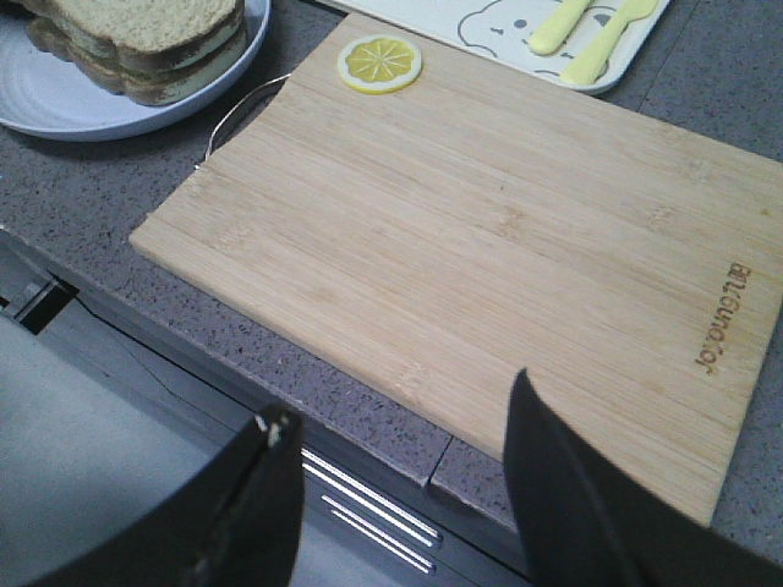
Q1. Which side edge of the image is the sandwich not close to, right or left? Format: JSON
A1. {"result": "right"}

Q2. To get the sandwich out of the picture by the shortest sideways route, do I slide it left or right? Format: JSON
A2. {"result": "left"}

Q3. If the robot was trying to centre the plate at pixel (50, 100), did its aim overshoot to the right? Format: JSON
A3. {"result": "yes"}

